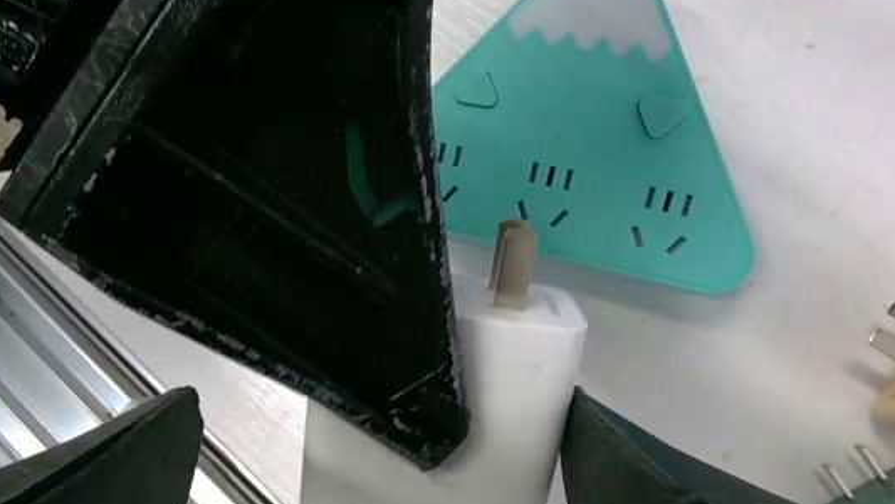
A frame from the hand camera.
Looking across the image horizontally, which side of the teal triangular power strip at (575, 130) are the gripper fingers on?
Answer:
Left
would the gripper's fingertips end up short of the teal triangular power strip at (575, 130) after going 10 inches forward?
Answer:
No
